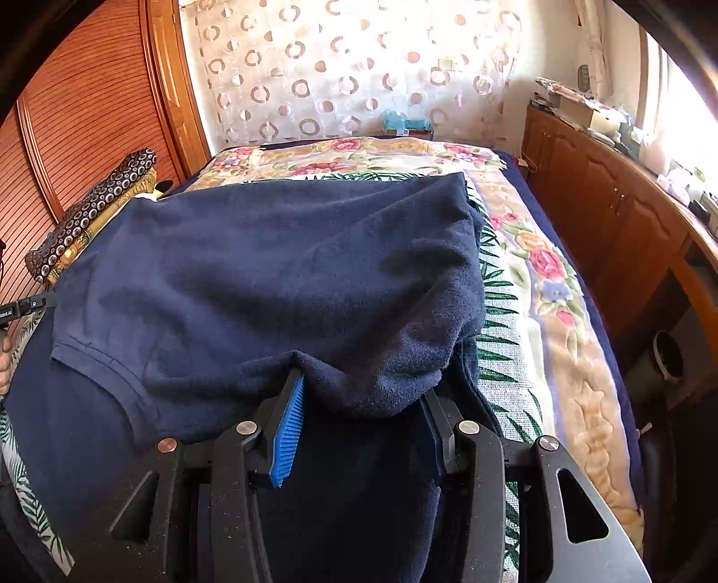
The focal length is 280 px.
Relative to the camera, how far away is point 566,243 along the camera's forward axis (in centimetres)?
114.9

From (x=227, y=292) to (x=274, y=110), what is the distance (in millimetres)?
2073

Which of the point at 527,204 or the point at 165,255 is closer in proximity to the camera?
the point at 165,255

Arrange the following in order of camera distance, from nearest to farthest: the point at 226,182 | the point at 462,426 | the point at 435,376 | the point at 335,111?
the point at 462,426 → the point at 435,376 → the point at 226,182 → the point at 335,111

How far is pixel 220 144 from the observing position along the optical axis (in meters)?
1.810

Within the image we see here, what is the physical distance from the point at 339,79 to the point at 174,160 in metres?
1.181

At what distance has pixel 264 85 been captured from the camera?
143.0cm

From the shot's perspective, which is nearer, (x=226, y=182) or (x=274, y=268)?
(x=274, y=268)

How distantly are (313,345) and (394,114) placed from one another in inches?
75.88

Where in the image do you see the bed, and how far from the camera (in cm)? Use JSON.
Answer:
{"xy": [534, 278], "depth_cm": 54.4}

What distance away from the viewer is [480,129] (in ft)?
4.874

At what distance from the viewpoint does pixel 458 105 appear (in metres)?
1.398

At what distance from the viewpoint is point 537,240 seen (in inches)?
25.30

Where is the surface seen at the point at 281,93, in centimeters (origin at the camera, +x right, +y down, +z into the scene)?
(-53.1, -150.4, 148.0)

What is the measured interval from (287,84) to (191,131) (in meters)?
0.828

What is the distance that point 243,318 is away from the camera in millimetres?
149

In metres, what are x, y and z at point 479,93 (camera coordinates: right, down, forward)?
(0.807, -1.396, 1.288)

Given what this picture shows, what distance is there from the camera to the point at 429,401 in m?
0.092
